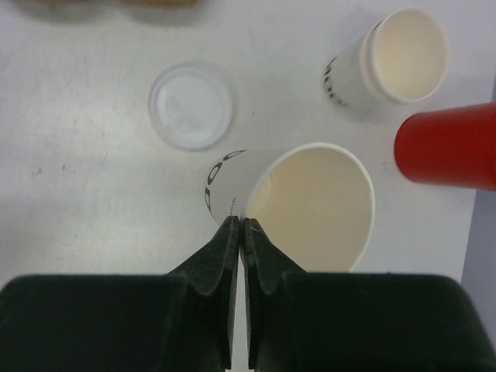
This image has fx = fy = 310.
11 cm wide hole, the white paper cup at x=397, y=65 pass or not yep
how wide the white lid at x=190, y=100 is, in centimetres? The white lid at x=190, y=100: about 9.7 cm.
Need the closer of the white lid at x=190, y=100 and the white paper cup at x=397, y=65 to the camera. The white paper cup, it seems.
